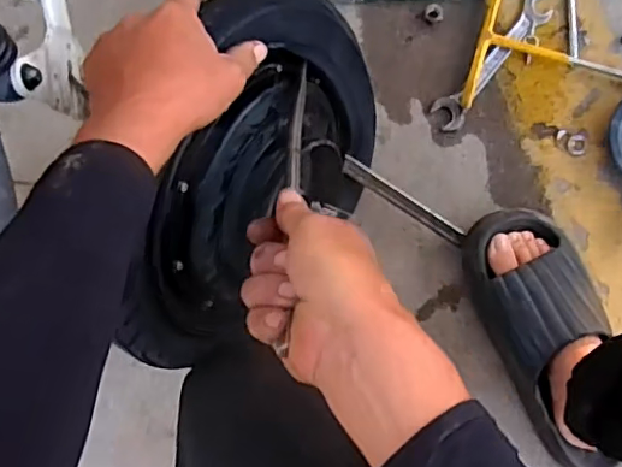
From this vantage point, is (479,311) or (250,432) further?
(479,311)

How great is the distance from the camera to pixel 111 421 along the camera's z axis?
0.770 metres

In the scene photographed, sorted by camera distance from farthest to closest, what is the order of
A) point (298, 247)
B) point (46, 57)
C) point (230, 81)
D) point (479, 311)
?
point (479, 311), point (46, 57), point (230, 81), point (298, 247)

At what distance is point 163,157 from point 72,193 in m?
0.061

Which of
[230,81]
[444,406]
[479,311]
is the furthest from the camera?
[479,311]

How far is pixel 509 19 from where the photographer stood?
2.412 ft

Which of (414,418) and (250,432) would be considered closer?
(414,418)

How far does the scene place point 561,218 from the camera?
2.360 feet

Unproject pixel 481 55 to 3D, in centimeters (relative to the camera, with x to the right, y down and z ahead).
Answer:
(19.2, -19.9, 72.8)

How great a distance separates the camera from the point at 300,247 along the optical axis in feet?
1.206

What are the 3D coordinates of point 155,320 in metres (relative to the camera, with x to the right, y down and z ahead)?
(-0.118, 0.066, 0.535)

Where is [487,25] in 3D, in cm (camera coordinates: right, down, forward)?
(19.7, -23.2, 72.2)

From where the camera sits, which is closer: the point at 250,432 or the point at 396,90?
the point at 250,432

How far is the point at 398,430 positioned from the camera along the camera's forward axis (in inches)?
12.58

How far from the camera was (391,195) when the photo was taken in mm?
712

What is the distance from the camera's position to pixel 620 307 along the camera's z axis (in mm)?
714

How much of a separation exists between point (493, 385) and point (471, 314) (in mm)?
81

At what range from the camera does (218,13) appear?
46.3 cm

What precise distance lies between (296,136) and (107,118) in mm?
149

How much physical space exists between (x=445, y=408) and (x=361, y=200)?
45.9cm

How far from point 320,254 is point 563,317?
0.384 metres

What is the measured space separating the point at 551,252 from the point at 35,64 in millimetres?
505

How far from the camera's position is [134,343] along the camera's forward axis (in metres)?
0.531
